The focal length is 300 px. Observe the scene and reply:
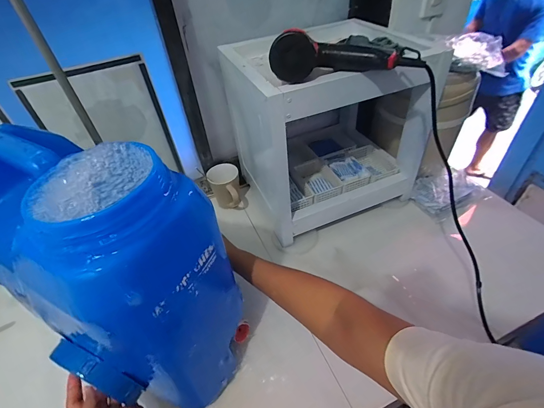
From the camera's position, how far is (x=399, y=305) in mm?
582

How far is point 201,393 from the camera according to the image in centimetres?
44.8

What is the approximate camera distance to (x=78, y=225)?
0.234 meters

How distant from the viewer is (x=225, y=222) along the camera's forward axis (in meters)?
0.773

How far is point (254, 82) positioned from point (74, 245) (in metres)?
0.372

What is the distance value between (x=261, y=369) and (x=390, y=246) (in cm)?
37.4

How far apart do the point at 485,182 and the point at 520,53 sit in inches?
35.19

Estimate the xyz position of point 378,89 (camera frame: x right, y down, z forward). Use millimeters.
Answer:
(182, -197, 514)

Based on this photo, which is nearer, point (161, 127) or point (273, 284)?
point (273, 284)

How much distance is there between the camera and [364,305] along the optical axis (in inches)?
14.40

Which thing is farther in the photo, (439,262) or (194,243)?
(439,262)

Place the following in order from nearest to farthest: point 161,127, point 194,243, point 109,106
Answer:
point 194,243, point 109,106, point 161,127

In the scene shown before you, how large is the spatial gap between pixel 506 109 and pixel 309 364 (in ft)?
7.361

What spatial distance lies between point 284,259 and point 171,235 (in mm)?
422

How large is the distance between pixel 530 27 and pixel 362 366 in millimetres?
2252

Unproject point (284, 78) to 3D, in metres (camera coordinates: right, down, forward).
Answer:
(0.020, -0.196, 0.467)

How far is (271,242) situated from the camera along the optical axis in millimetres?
707

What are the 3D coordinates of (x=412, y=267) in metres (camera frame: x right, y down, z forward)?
(0.295, 0.134, 0.631)

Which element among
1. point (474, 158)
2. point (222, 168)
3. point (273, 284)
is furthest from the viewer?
point (474, 158)

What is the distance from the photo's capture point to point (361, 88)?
50.4cm

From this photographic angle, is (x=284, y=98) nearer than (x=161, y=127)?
Yes

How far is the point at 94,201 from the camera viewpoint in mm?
250

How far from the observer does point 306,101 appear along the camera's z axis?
0.478 meters
